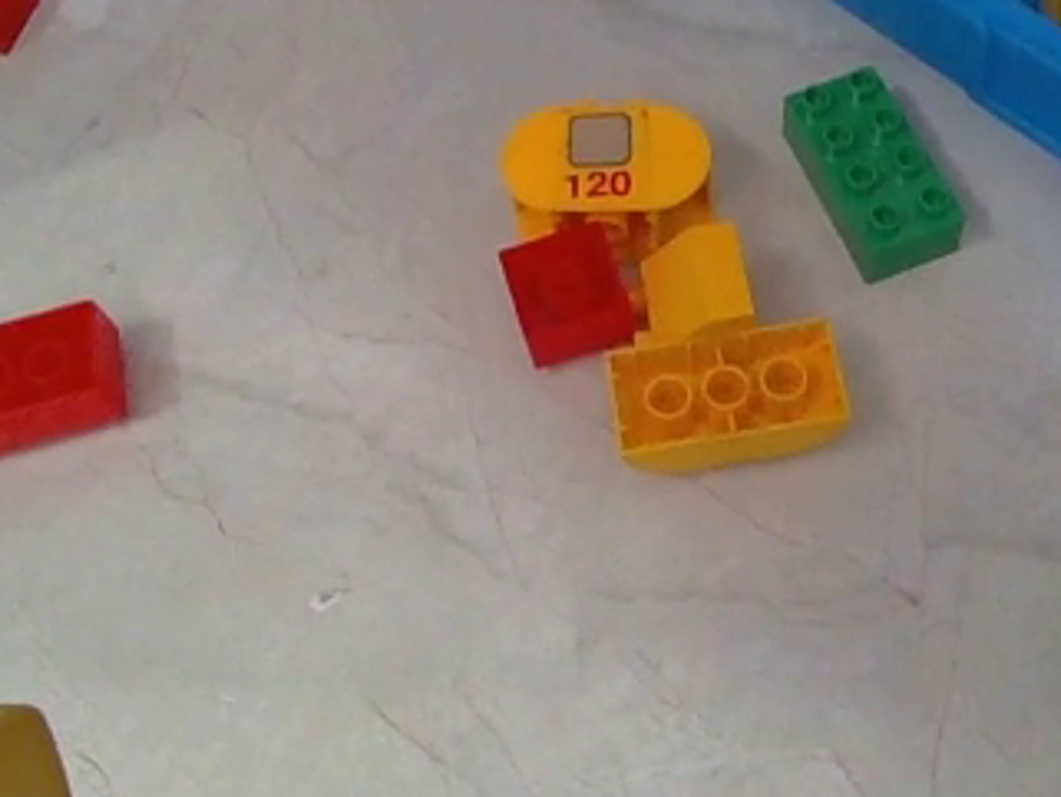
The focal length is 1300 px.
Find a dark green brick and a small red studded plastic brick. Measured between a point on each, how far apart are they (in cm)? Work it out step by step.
Dark green brick: pixel (880, 186), depth ~ 39.3 cm
Small red studded plastic brick: pixel (34, 378), depth ~ 36.7 cm
Difference in the image plane ~ 25.0 cm
Depth difference = 39.3 - 36.7 = 2.6 cm
Straight-line distance = sqrt(difference in the image plane**2 + depth difference**2) = sqrt(25.0**2 + 2.6**2) = 25.1 cm
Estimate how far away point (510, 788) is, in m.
0.329
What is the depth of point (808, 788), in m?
0.326
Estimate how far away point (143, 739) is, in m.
0.338
